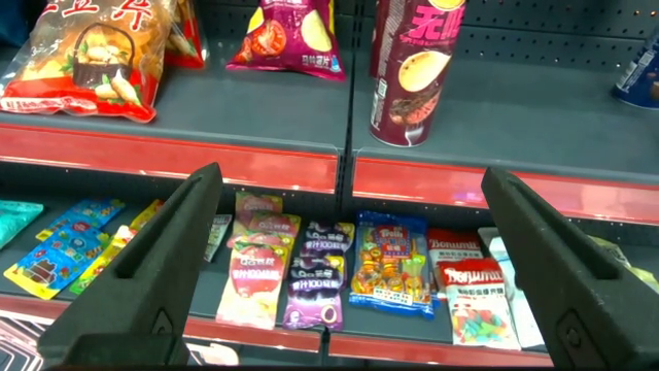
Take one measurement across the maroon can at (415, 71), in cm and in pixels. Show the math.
Real size ≈ 6.3 cm
Edge pixels: (378, 68), (446, 74)
Size in pixels = √((446 - 378)² + (74 - 68)²) = 68 px
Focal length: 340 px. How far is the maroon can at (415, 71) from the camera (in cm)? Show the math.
Depth = focal length × real size / size in pixels = 340 × 6.3 / 68 = 31.5 cm
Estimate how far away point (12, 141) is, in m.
0.35
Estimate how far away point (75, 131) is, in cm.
34.6
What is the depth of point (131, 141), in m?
0.34
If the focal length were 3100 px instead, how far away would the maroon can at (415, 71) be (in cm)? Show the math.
Depth = focal length × real size / size in pixels = 3100 × 6.3 / 68 = 287.2 cm
